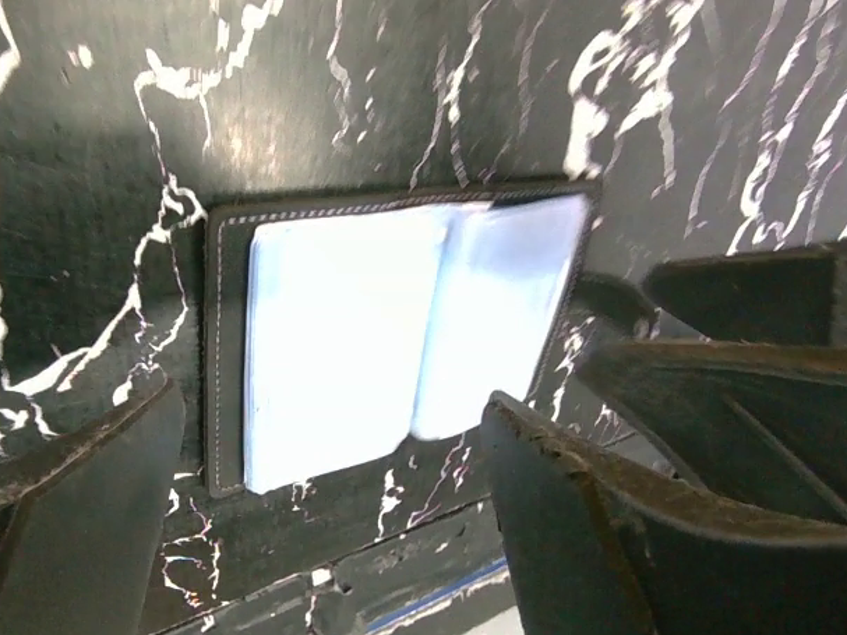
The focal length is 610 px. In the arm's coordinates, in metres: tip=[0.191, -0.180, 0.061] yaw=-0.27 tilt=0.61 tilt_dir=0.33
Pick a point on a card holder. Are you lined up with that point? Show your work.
Card holder: at (235, 221)
Where the gripper would land, going straight down: (263, 324)
Offset right in the picture ≈ -0.003 m
Offset up in the picture ≈ 0.031 m
Picture right, in the arm's axes = (cos(yaw), sin(yaw)) = (cos(-0.27), sin(-0.27)) = (0.964, -0.267)
Picture up, in the arm's axes = (-sin(yaw), cos(yaw)) = (0.267, 0.964)
Move = offset right × picture right + offset up × picture up = -0.003 × (0.964, -0.267) + 0.031 × (0.267, 0.964) = (0.005, 0.031) m
Target = tip + move = (0.191, -0.180) + (0.005, 0.031) = (0.196, -0.149) m
Distance to move = √(0.005² + 0.031²) = 0.031 m
Lined up (within 0.02 m)? 0.031 ≥ 0.02, so no
